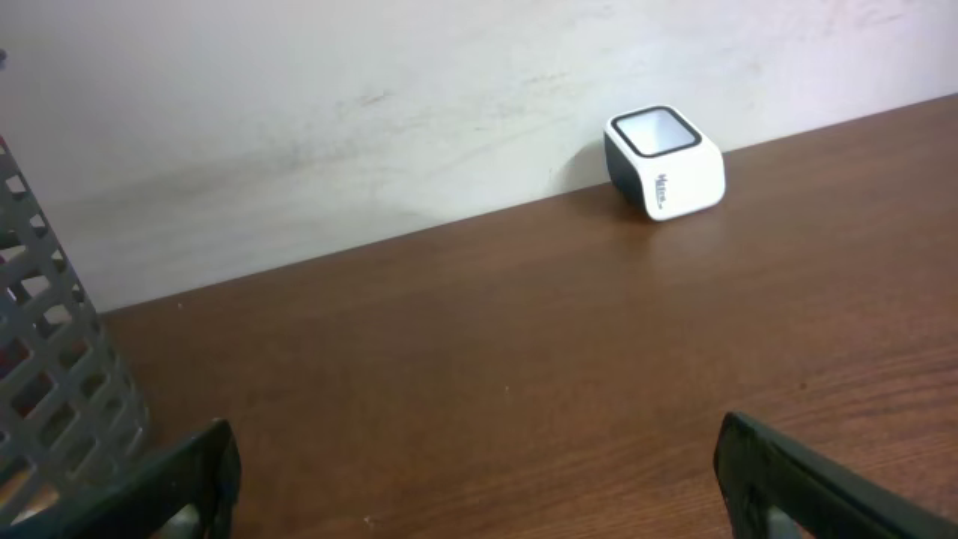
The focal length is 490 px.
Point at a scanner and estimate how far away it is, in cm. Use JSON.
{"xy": [668, 162], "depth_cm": 49.4}
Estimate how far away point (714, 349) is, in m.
0.343
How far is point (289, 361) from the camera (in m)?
0.441
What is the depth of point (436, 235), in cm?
61.1
